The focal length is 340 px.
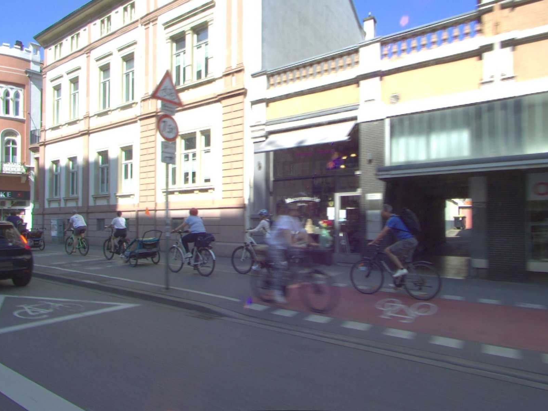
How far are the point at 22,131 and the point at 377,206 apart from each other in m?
33.0

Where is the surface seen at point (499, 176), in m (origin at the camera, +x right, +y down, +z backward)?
(5.36, -0.66, -7.79)

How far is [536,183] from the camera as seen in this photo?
293 inches

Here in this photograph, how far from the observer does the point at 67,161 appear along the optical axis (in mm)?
19827

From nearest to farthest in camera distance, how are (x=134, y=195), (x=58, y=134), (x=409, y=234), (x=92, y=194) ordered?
(x=409, y=234)
(x=134, y=195)
(x=92, y=194)
(x=58, y=134)

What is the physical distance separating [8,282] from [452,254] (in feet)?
48.5

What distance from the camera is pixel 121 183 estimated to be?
55.4ft

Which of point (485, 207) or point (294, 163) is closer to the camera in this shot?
point (485, 207)

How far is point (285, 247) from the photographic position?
6259 mm

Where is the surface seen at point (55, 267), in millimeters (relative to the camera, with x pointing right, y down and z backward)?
(-6513, 1779, -10302)

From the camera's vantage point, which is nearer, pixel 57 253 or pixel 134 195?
pixel 57 253

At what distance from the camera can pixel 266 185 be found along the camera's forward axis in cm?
1179

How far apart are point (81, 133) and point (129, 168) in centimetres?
431

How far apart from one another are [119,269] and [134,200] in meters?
6.83

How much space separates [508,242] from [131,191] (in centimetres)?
1492

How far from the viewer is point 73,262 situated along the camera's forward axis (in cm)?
1138

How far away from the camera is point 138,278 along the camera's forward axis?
28.3 ft

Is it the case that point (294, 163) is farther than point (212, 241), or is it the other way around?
point (294, 163)

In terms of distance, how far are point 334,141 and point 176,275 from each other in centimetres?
552

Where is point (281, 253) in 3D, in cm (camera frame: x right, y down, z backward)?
(14, 86, -626)

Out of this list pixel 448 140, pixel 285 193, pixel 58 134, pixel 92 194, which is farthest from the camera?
pixel 58 134

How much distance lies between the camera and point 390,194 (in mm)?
9497

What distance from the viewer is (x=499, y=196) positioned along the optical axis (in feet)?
25.5
